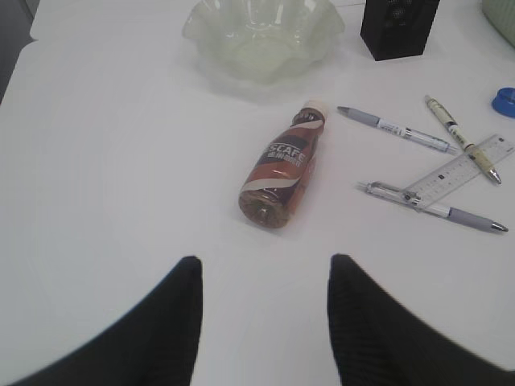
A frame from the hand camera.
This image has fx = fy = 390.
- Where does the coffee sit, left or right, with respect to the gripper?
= right
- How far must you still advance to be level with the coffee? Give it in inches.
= 10.2
